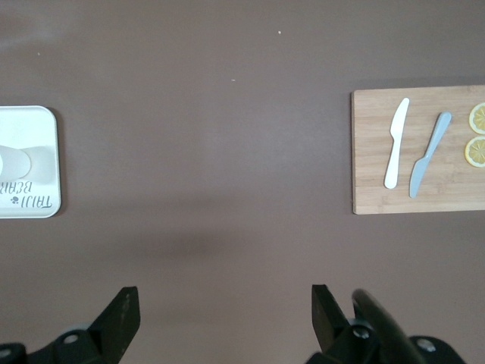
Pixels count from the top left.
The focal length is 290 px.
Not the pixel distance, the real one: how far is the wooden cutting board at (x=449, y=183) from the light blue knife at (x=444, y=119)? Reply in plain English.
Straight line: 122 millimeters.

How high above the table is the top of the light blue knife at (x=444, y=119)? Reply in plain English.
Its top is 16 millimeters up.

